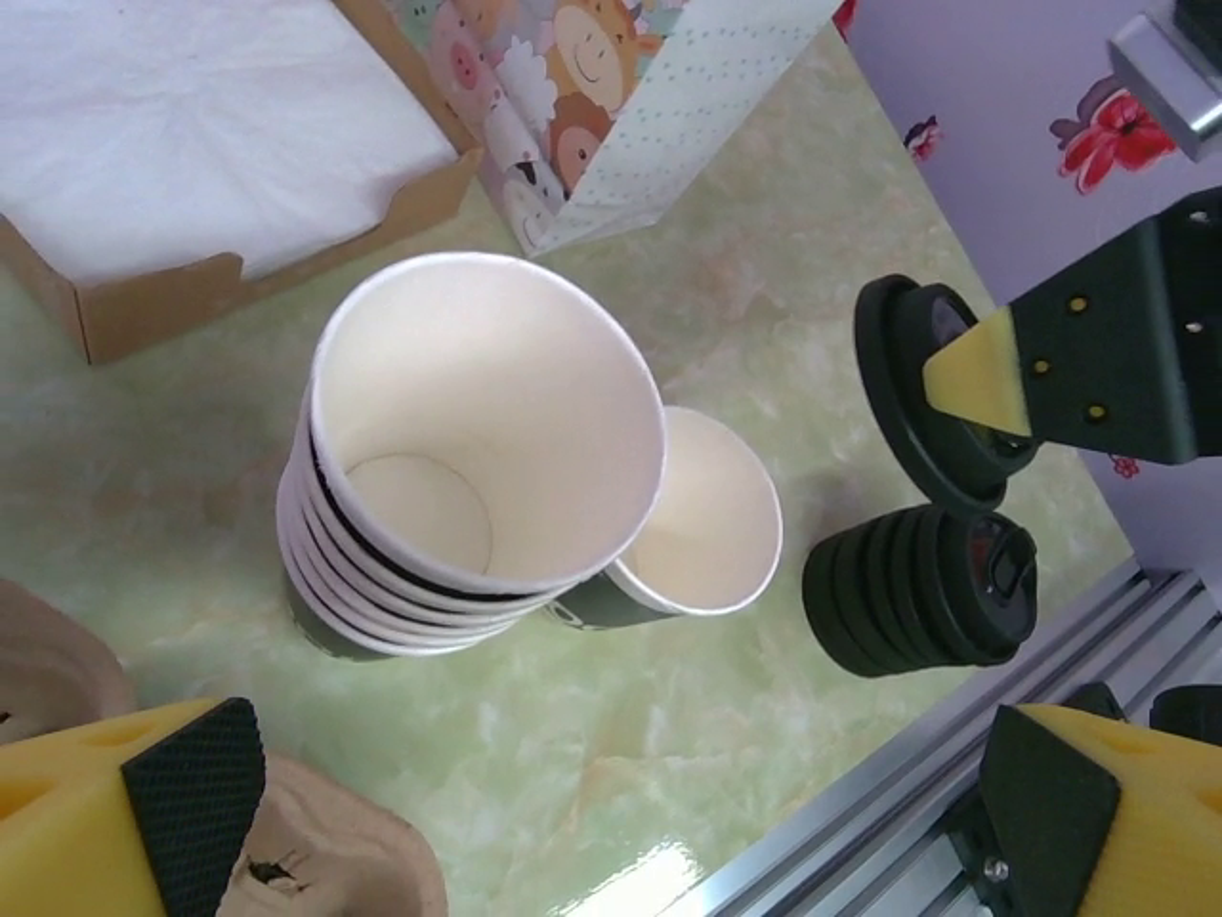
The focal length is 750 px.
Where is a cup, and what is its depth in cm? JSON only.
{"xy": [485, 430], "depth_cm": 25.4}
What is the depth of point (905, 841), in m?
0.422
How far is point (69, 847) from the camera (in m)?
0.064
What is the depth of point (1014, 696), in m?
0.511
